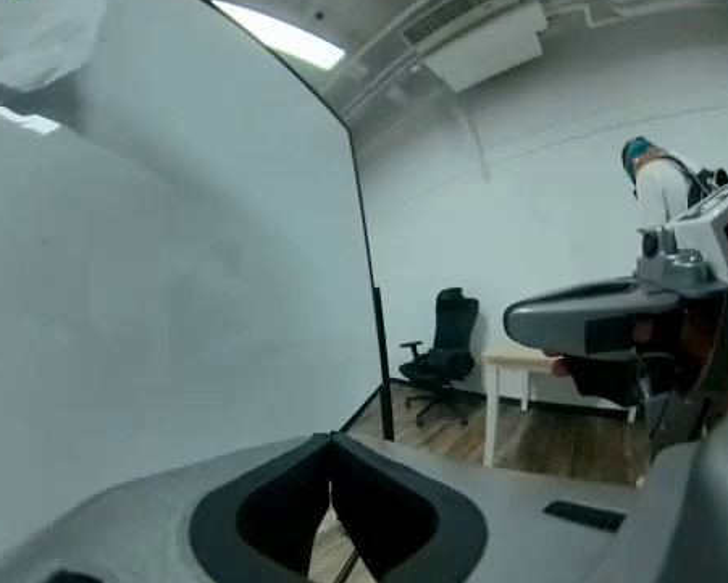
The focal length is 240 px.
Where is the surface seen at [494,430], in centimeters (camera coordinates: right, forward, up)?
(73.8, 116.6, -73.0)

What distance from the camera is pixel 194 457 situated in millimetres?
190

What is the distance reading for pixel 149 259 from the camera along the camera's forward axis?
0.189 meters

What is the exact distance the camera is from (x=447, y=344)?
2155 millimetres

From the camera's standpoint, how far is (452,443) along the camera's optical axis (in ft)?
4.978

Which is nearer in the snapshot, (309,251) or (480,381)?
(309,251)

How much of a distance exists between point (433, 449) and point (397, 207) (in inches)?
92.11

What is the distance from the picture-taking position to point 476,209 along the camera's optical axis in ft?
7.092

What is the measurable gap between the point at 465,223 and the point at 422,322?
3.424ft

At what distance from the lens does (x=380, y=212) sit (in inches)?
111.91

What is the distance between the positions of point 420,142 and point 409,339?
6.963 feet

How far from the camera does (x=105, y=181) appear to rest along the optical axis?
5.81 inches

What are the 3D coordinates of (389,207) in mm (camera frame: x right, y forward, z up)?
(305, 2756, 952)

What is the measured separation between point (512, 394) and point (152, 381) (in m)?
2.402

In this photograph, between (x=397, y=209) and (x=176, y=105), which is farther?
(x=397, y=209)

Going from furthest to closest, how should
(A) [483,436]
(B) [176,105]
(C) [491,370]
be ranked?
(A) [483,436], (C) [491,370], (B) [176,105]

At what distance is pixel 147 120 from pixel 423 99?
3100 millimetres

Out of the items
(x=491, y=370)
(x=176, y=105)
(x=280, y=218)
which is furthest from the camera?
(x=491, y=370)

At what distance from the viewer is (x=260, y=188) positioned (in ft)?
1.193

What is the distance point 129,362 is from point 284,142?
471 millimetres

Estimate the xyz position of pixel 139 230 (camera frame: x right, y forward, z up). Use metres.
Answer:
(-0.220, 0.181, 0.068)

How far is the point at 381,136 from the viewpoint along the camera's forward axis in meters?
2.799

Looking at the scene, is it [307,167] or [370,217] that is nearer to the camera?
[307,167]
